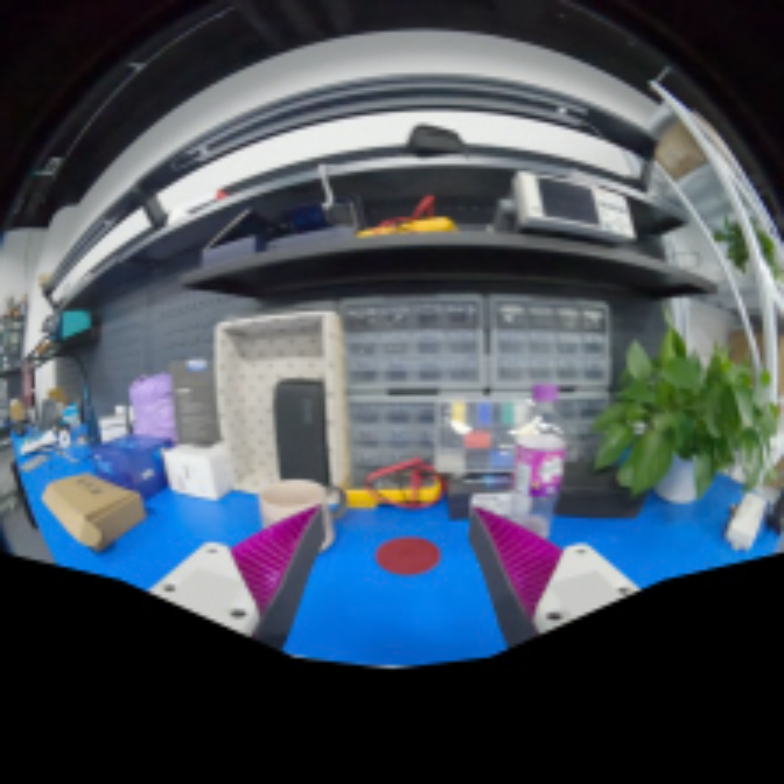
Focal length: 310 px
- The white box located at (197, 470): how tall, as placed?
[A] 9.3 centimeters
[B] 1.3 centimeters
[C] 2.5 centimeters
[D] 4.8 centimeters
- A
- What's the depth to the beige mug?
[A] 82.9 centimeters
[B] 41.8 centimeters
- B
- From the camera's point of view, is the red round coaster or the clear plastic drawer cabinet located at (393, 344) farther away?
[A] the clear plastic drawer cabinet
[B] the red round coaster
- A
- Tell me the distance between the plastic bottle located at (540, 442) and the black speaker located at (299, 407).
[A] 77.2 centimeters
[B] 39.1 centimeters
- B
